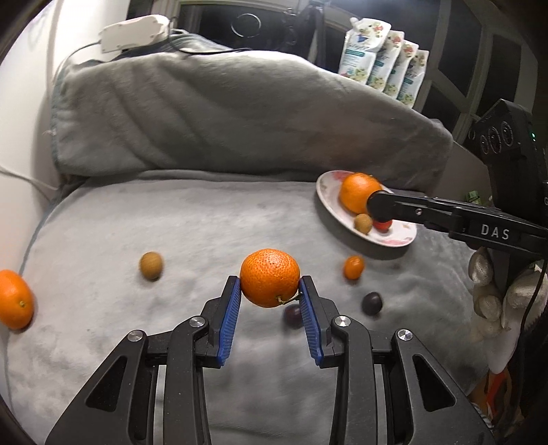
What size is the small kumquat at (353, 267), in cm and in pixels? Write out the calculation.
Physical span ≈ 2.9 cm
Opposite edges: (353, 255), (353, 281)
Apparent span = 281 − 255 = 26 px
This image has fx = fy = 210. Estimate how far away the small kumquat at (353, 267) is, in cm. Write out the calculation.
Depth = focal length × physical span ÷ apparent span = 210 × 2.9 ÷ 26 = 23.4 cm
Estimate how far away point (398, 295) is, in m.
0.216
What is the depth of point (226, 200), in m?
0.284
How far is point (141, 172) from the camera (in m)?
0.279
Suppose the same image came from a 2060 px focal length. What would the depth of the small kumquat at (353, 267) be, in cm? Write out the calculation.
Depth = focal length × physical span ÷ apparent span = 2060 × 2.9 ÷ 26 = 229.8 cm
